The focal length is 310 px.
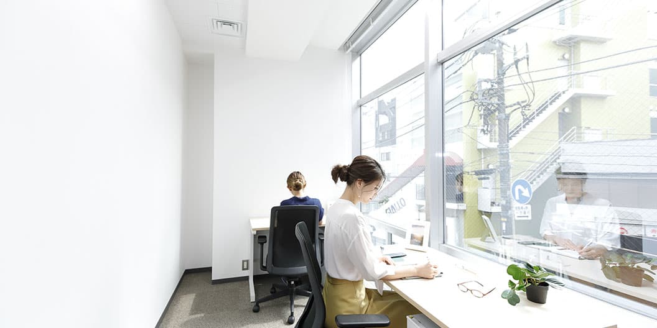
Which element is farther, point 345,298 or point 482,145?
point 482,145

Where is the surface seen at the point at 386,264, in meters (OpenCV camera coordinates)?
(0.31, 0.55, 1.66)

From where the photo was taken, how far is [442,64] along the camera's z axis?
235 centimetres

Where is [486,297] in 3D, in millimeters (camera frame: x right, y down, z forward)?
(680, 576, 1320)

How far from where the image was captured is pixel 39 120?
99 centimetres

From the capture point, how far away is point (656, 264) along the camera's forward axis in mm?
1131

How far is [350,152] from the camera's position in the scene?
4.01 m

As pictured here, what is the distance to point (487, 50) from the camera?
1922 millimetres

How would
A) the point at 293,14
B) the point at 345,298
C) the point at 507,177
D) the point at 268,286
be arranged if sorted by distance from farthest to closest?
the point at 268,286
the point at 293,14
the point at 507,177
the point at 345,298

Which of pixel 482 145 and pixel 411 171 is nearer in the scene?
pixel 482 145

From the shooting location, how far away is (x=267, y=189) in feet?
12.1

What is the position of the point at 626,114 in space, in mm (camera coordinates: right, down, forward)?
(1187, -197, 1227)

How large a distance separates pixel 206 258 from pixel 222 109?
1.92 metres

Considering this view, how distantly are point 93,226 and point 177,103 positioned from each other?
2.13 m

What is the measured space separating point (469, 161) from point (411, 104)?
0.93 meters

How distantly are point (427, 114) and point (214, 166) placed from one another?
2.38m

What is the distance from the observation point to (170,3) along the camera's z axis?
109 inches

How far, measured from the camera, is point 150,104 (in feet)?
7.23

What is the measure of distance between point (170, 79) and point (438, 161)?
2.51 metres

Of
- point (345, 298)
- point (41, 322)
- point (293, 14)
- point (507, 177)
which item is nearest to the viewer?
point (41, 322)

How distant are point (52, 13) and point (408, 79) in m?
2.38

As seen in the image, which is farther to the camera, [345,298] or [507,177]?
[507,177]

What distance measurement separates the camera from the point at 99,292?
1414 mm
